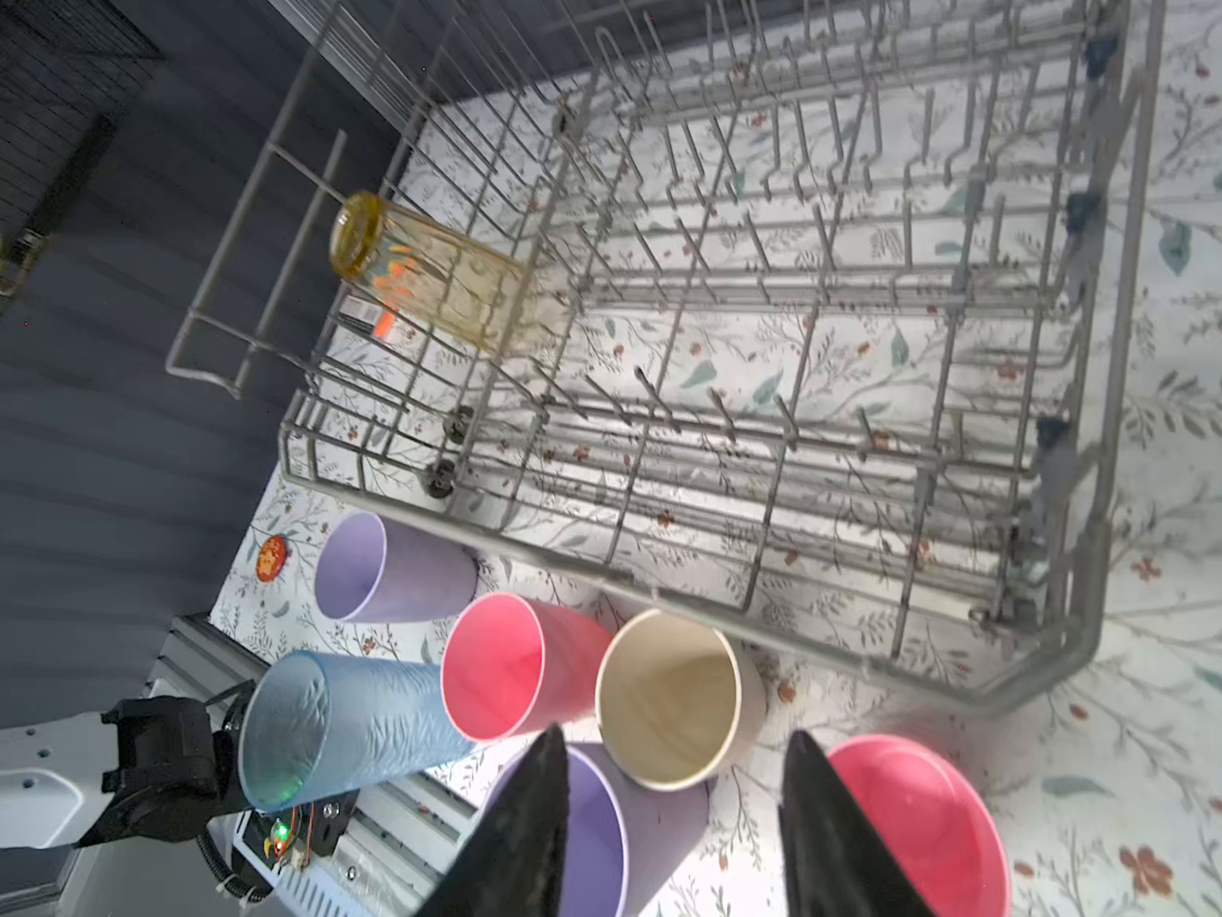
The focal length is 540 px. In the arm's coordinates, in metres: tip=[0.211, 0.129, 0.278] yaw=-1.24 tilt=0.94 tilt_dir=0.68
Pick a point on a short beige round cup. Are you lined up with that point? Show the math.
Short beige round cup: at (678, 686)
Spot straight below the gripper: (860, 712)
Error right in the picture ~ -0.106 m
Error up in the picture ~ 0.014 m
Picture right, in the arm's axes = (cos(yaw), sin(yaw)) = (cos(-1.24), sin(-1.24)) = (0.325, -0.946)
Picture up, in the arm's axes = (-sin(yaw), cos(yaw)) = (0.946, 0.325)
Move = error right * picture right + error up * picture up = -0.106 * (0.325, -0.946) + 0.014 * (0.946, 0.325) = (-0.021, 0.105) m
Goal = tip + move = (0.211, 0.129) + (-0.021, 0.105) = (0.190, 0.234) m
Length of the move = sqrt((-0.021)**2 + 0.105**2) = 0.107 m
Lined up (within 0.02 m)? 0.107 >= 0.02, so no
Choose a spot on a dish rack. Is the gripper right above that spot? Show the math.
Dish rack: at (790, 438)
Spot straight below the gripper: (860, 712)
Error right in the picture ~ -0.025 m
Error up in the picture ~ 0.169 m
Picture right, in the arm's axes = (cos(yaw), sin(yaw)) = (cos(-1.24), sin(-1.24)) = (0.325, -0.946)
Picture up, in the arm's axes = (-sin(yaw), cos(yaw)) = (0.946, 0.325)
Move = error right * picture right + error up * picture up = -0.025 * (0.325, -0.946) + 0.169 * (0.946, 0.325) = (0.152, 0.079) m
Goal = tip + move = (0.211, 0.129) + (0.152, 0.079) = (0.363, 0.208) m
Length of the move = sqrt(0.152**2 + 0.079**2) = 0.171 m
Lined up (within 0.02 m)? 0.171 >= 0.02, so no
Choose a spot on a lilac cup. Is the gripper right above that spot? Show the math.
Lilac cup: at (390, 572)
Spot straight below the gripper: (860, 712)
Error right in the picture ~ -0.301 m
Error up in the picture ~ 0.087 m
Picture right, in the arm's axes = (cos(yaw), sin(yaw)) = (cos(-1.24), sin(-1.24)) = (0.325, -0.946)
Picture up, in the arm's axes = (-sin(yaw), cos(yaw)) = (0.946, 0.325)
Move = error right * picture right + error up * picture up = -0.301 * (0.325, -0.946) + 0.087 * (0.946, 0.325) = (-0.016, 0.313) m
Goal = tip + move = (0.211, 0.129) + (-0.016, 0.313) = (0.195, 0.442) m
Length of the move = sqrt((-0.016)**2 + 0.313**2) = 0.313 m
Lined up (within 0.02 m)? 0.313 >= 0.02, so no
